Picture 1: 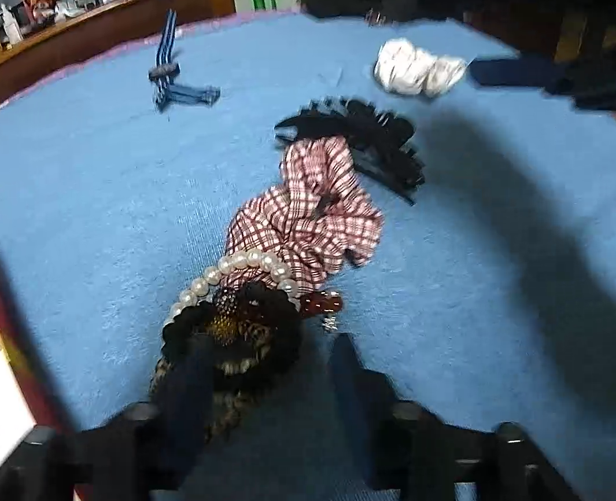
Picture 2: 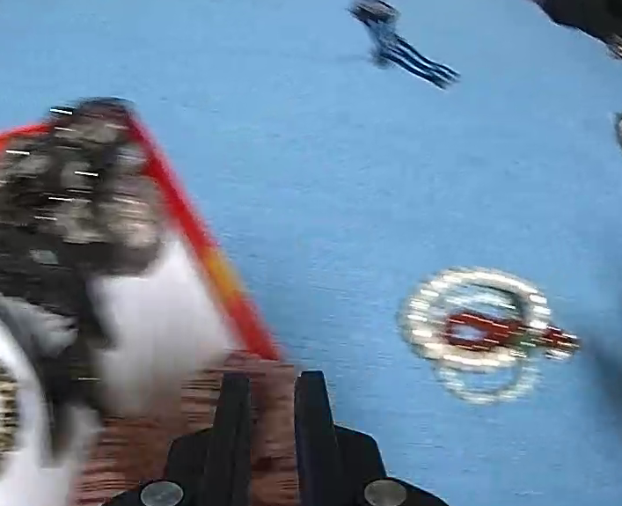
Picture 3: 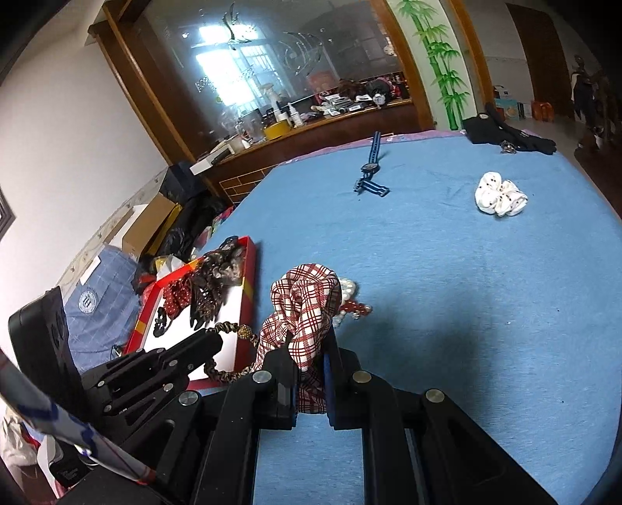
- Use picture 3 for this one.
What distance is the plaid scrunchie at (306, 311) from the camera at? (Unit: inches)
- The depth is 3.6 inches.
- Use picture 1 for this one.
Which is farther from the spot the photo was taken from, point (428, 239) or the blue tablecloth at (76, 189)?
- The blue tablecloth at (76, 189) is more distant.
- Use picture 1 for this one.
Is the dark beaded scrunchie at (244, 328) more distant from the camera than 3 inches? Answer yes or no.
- yes
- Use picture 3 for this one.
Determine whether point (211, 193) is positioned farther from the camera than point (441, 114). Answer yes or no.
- yes
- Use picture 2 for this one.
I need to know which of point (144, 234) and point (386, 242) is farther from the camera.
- The more distant is point (386, 242).
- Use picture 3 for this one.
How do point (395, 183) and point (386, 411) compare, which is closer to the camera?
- Point (386, 411) is closest.
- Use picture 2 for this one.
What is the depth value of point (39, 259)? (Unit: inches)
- 7.2 inches.
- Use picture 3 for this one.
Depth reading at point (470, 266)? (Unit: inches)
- Looks like 9.0 inches.
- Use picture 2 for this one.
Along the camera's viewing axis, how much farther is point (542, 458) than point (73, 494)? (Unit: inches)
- My estimate is 1.8 inches.
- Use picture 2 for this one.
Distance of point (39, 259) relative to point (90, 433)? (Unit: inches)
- Roughly 2.7 inches in a straight line.
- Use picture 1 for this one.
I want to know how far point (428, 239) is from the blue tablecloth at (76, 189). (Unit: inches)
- Around 10.6 inches, point to point.
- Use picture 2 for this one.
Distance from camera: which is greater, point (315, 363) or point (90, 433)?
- That's point (315, 363).
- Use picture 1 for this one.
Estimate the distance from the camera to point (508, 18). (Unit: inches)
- Its depth is about 78.6 inches.
